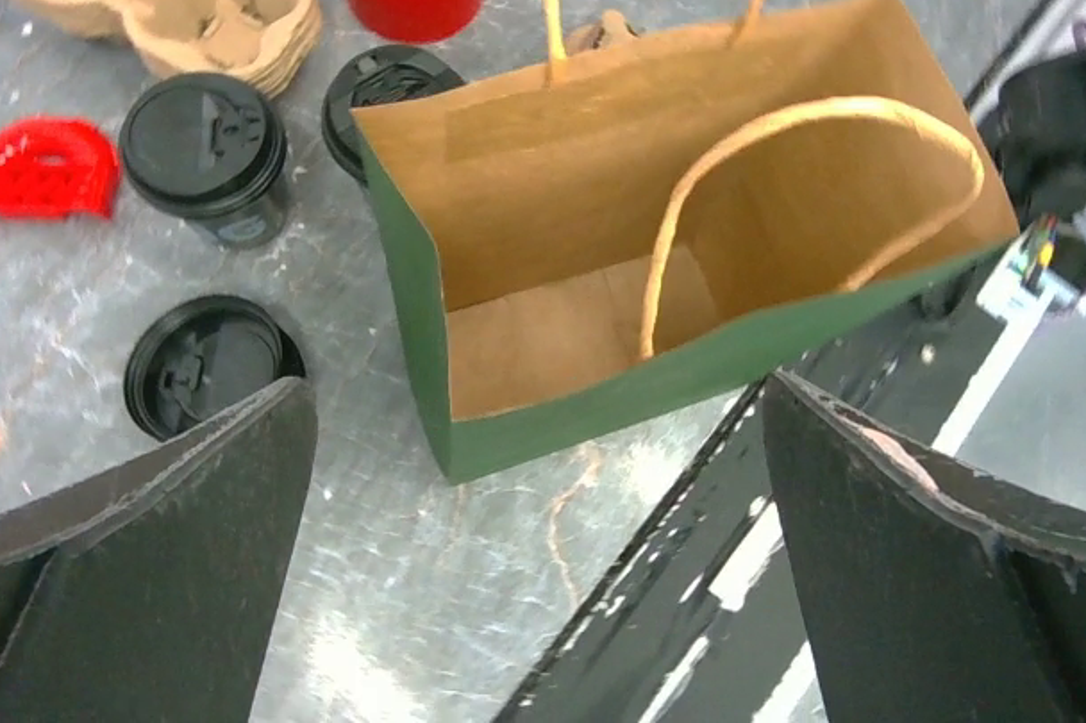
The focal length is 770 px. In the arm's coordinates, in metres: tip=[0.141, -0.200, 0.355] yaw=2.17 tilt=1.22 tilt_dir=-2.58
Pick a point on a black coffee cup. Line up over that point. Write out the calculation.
Black coffee cup: pixel (200, 134)
Spot straight below the gripper: (481, 513)
Error right in the picture ≈ -0.163 m
Error up in the picture ≈ 0.195 m
Picture right, in the arm's axes = (cos(yaw), sin(yaw)) = (cos(2.17), sin(2.17)) = (-0.564, 0.826)
Picture up, in the arm's axes = (-sin(yaw), cos(yaw)) = (-0.826, -0.564)
Move = error right · picture right + error up · picture up = -0.163 · (-0.564, 0.826) + 0.195 · (-0.826, -0.564) = (-0.069, -0.245) m
Target = tip + move = (0.141, -0.200) + (-0.069, -0.245) = (0.072, -0.445) m
Distance to move = √((-0.069)² + (-0.245)²) = 0.255 m
Lined up to begin with (within 0.02 m)? 0.255 ≥ 0.02, so no
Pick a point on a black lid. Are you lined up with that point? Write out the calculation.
Black lid: pixel (393, 72)
Spot straight below the gripper: (481, 513)
Error right in the picture ≈ -0.060 m
Error up in the picture ≈ 0.241 m
Picture right, in the arm's axes = (cos(yaw), sin(yaw)) = (cos(2.17), sin(2.17)) = (-0.564, 0.826)
Picture up, in the arm's axes = (-sin(yaw), cos(yaw)) = (-0.826, -0.564)
Move = error right · picture right + error up · picture up = -0.060 · (-0.564, 0.826) + 0.241 · (-0.826, -0.564) = (-0.165, -0.185) m
Target = tip + move = (0.141, -0.200) + (-0.165, -0.185) = (-0.024, -0.385) m
Distance to move = √((-0.165)² + (-0.185)²) = 0.248 m
Lined up (within 0.02 m)? 0.248 ≥ 0.02, so no
